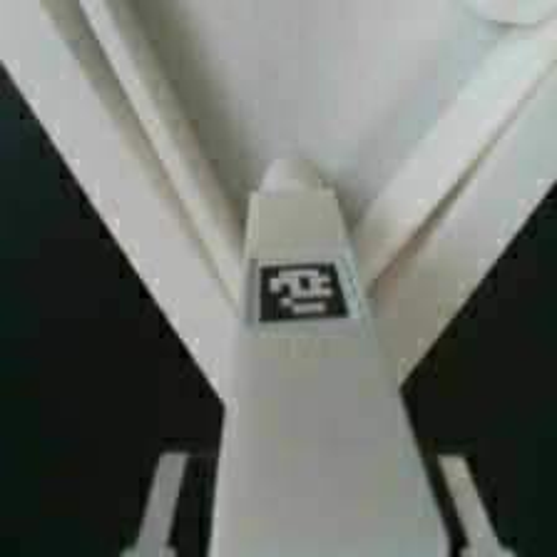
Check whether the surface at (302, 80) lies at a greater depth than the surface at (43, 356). no
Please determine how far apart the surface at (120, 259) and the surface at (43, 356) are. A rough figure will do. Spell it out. two inches
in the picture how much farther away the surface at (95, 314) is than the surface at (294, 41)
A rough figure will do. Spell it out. one inch
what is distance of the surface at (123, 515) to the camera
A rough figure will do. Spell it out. nine inches
